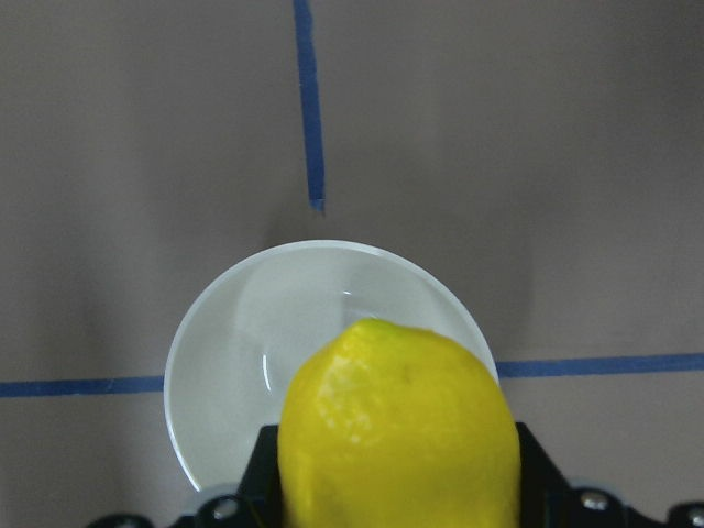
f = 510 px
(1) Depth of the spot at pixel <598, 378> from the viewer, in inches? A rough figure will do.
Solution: around 11 in
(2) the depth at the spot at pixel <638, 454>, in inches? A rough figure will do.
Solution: around 12 in
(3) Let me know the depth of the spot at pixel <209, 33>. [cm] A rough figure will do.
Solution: around 28 cm
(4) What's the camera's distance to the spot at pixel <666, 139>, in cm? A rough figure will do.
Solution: around 26 cm
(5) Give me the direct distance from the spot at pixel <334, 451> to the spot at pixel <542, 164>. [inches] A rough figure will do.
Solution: around 8 in
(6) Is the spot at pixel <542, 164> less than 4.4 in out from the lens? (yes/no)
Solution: no
